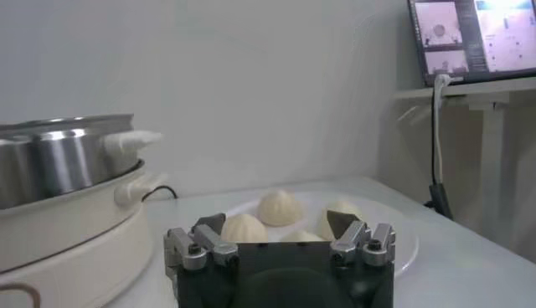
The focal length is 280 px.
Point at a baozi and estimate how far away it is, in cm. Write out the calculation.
Position in the image: (280, 207)
Edges: (257, 208), (302, 208)
Size in the image = 302 - 257 = 45 px
Real size ≈ 8.6 cm
Depth = focal length × real size / size in the image = 280 × 8.6 / 45 = 53.5 cm
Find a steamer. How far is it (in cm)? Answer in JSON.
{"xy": [64, 158], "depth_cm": 29.1}
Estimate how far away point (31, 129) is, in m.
0.271
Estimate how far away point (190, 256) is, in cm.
14.4
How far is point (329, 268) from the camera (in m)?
0.141
